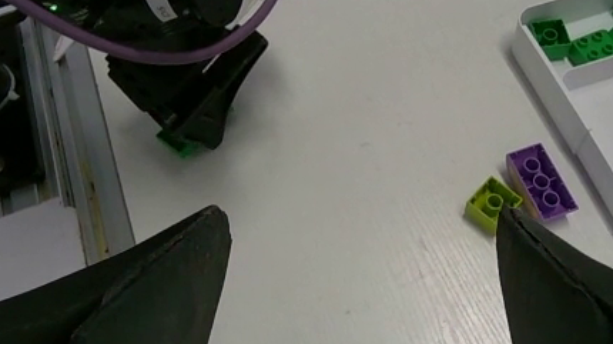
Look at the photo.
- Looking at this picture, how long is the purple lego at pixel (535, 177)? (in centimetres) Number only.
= 6.2
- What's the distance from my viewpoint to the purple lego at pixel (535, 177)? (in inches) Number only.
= 17.6
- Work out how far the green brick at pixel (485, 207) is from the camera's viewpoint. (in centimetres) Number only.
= 44.0
